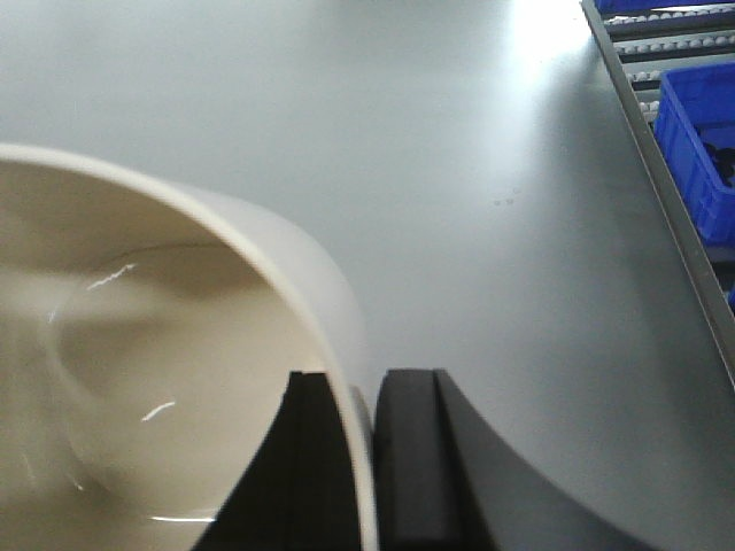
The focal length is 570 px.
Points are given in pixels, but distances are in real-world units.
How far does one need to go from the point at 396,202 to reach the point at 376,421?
152.5 cm

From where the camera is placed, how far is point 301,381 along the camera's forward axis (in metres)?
0.11

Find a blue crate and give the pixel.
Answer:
(699, 162)

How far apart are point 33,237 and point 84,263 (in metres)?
0.02

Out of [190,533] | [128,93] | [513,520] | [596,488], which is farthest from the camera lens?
[128,93]

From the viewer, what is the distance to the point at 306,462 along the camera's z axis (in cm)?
8.7

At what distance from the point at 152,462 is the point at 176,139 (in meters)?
1.58

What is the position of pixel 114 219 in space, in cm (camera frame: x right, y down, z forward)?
(-6.0, -0.9, 13.6)

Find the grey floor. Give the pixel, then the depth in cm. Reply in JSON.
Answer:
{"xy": [459, 150], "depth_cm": 177.0}

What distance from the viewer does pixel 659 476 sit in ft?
3.42

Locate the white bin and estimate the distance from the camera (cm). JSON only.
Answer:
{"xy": [172, 344], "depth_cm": 16.1}

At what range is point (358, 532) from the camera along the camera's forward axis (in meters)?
0.08

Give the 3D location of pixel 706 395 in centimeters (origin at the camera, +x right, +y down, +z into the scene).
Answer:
(63.7, 26.1, 107.4)

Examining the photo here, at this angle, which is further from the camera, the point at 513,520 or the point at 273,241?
the point at 273,241

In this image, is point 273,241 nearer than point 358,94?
Yes

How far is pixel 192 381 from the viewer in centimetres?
16.2

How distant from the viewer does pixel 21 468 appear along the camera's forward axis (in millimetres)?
158

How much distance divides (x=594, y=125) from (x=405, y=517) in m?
1.88

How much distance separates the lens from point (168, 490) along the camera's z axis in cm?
15.9

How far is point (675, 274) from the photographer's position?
1.36m
